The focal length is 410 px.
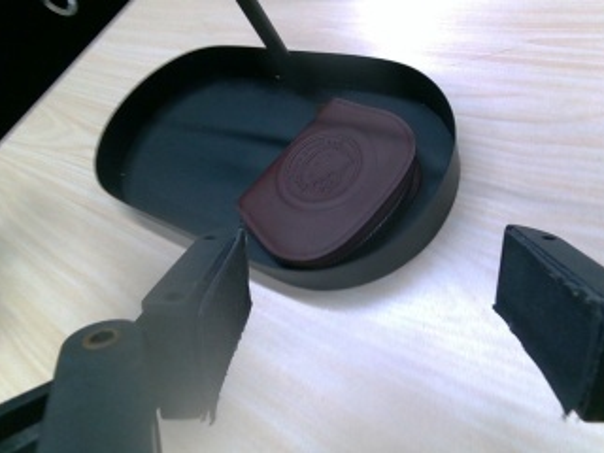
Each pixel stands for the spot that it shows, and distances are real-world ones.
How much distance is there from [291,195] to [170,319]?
0.572 feet

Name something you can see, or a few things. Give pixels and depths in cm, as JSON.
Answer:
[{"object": "pouch", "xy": [335, 180], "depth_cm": 23.2}]

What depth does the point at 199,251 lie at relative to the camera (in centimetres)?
9.1

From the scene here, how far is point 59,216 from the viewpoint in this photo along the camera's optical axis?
377 mm

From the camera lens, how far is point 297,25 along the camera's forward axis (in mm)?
375

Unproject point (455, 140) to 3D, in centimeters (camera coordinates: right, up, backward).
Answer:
(8.0, 4.5, -20.7)

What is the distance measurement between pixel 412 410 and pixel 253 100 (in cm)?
26.1

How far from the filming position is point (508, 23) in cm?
27.2

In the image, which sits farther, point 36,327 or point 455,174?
point 36,327

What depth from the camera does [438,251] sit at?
0.215m

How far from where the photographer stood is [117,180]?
1.164 ft

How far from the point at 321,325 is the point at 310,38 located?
255 mm

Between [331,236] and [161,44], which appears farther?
[161,44]

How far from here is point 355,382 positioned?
202 mm

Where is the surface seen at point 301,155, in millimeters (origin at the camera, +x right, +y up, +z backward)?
(0, 43, -251)

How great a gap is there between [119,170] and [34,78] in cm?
35.6

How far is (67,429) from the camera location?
0.050 meters

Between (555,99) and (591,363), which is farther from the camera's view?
(555,99)
